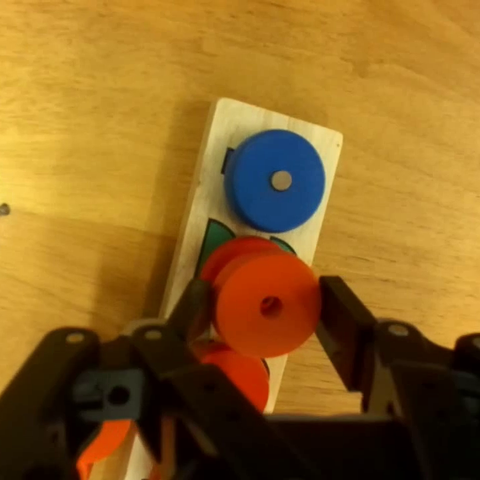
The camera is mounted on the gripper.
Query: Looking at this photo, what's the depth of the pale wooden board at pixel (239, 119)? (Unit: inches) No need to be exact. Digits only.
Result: 7
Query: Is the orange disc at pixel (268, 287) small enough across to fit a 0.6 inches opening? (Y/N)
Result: N
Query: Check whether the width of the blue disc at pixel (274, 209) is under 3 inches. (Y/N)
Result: Y
